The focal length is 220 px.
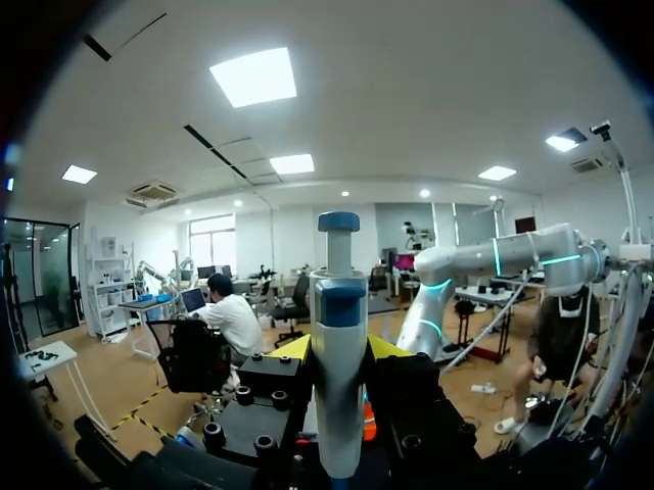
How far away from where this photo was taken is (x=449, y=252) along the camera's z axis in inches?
20.91

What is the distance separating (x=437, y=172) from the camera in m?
3.492

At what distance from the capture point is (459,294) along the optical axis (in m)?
2.266

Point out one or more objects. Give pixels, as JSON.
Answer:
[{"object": "pipette", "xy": [338, 397]}]

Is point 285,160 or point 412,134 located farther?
point 285,160

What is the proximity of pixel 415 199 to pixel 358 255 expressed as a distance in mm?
2112

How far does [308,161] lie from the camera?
290.4 cm

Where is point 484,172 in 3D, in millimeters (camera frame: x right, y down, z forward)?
(2800, -1589, 3205)

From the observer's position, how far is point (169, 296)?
7.848 feet

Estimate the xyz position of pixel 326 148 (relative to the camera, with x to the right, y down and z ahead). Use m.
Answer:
(-0.145, -1.427, 2.642)

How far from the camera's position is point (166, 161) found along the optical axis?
6.542 feet

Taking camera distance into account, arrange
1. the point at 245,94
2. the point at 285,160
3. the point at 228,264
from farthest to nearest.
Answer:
the point at 228,264 > the point at 285,160 > the point at 245,94

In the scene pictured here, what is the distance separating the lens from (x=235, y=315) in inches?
66.29

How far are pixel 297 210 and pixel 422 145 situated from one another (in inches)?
139.00

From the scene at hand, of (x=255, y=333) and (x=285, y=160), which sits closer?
(x=255, y=333)

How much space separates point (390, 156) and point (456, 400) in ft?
10.379

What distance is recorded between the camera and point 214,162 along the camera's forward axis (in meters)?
2.459

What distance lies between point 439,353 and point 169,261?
20.389ft
